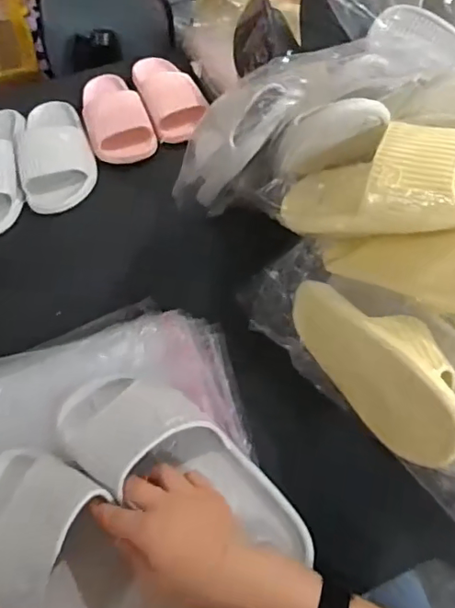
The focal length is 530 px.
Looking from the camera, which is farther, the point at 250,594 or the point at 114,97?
the point at 114,97

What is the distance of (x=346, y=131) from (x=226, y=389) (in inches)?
11.69

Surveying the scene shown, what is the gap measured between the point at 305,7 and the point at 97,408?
2.003 feet

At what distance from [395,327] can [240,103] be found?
28.8 cm

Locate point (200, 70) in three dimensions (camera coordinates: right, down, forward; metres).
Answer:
(-0.051, -0.447, 0.969)

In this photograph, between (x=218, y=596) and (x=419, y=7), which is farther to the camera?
(x=419, y=7)

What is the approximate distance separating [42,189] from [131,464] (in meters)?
0.52

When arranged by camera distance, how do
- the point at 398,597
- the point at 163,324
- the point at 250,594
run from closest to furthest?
the point at 250,594
the point at 163,324
the point at 398,597

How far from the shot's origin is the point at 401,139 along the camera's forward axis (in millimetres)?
496

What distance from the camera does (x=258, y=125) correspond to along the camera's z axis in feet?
1.75

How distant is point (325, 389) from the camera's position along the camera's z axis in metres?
0.57

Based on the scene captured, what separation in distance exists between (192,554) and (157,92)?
0.75 metres

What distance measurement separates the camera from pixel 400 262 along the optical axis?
517mm

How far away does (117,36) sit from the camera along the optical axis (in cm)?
137.5

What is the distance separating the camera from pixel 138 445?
49.3 cm

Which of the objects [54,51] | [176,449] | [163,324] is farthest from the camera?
[54,51]

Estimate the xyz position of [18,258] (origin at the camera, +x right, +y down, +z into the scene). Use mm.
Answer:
(-305, -70, 798)

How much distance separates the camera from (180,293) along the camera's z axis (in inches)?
28.13

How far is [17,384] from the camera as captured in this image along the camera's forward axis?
1.928 feet

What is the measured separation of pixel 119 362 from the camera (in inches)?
23.19

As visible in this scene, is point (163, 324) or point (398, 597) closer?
point (163, 324)

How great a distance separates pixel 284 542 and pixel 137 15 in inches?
51.36

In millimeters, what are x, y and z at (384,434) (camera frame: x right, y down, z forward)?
(141, 114, 486)
